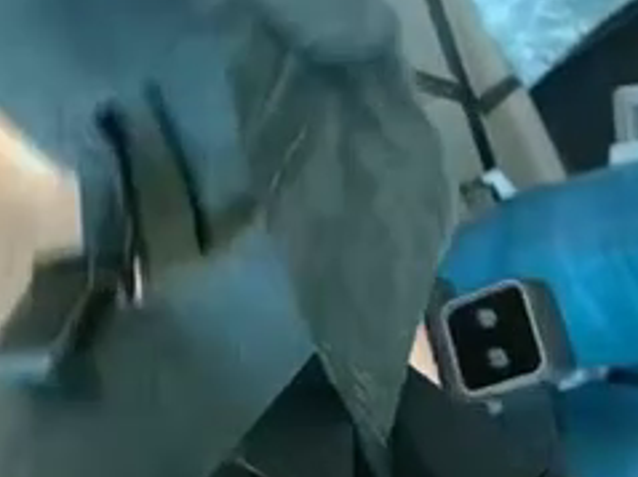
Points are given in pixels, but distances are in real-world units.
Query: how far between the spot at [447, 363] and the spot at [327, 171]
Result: 30.8 cm
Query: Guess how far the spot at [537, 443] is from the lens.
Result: 37.7 cm
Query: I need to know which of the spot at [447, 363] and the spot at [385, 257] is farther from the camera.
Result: The spot at [447, 363]
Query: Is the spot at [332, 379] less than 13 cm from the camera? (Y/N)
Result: Y
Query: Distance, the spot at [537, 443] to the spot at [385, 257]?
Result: 30.4 cm
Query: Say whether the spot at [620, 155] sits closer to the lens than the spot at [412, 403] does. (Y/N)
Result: N
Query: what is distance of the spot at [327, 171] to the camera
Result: 9.9 cm
